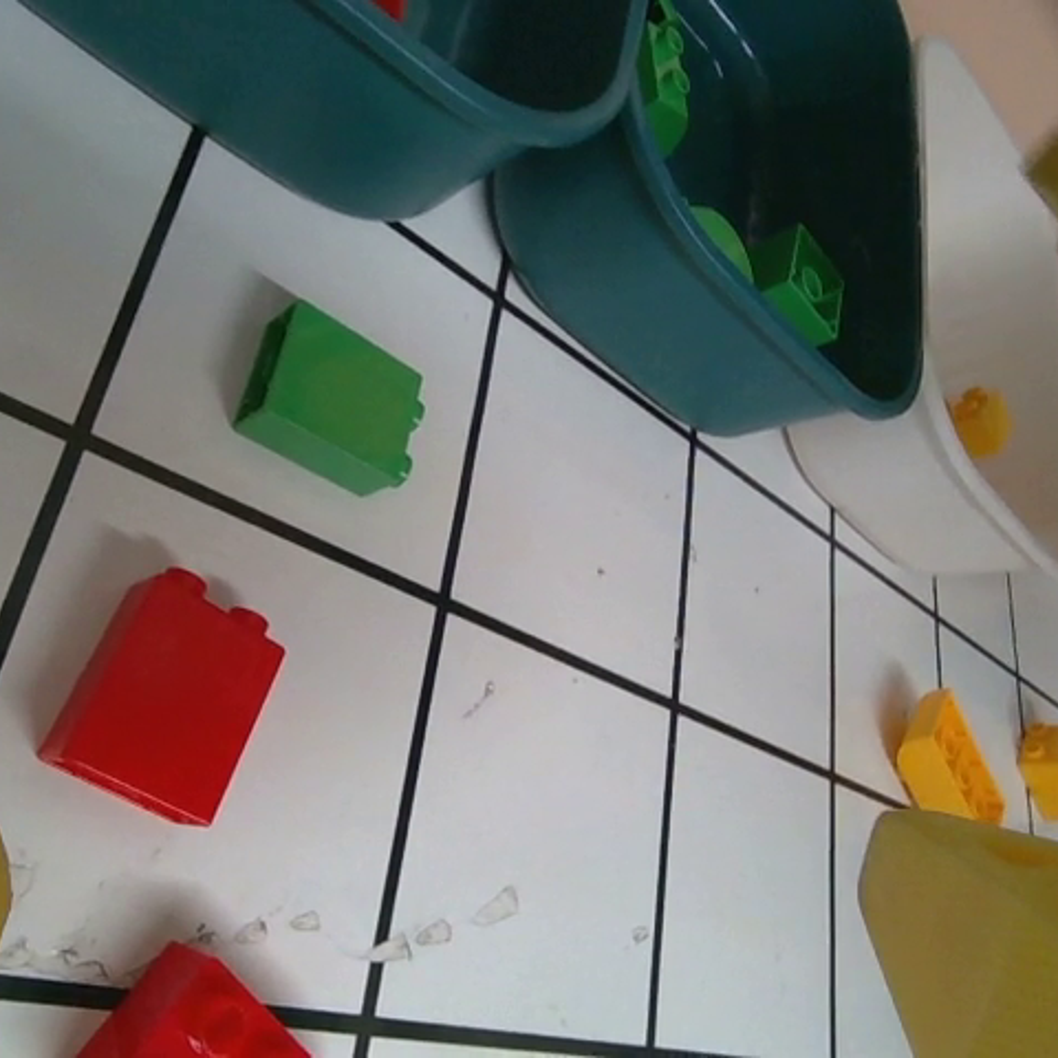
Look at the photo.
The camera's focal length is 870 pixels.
Suppose the loose red lego at x=162, y=697 and the loose green lego at x=331, y=397 swapped spots. In the image, which side of the loose red lego at x=162, y=697 would the loose green lego at x=331, y=397 then be on: left or right? Answer: left
If this photo were mirrored by mistake, on which side of the loose red lego at x=162, y=697 would the loose green lego at x=331, y=397 appear, left or right? Answer: left
If the items were listed from top to bottom as they appear in the image, would the loose red lego at x=162, y=697 come before the loose green lego at x=331, y=397? Answer: no
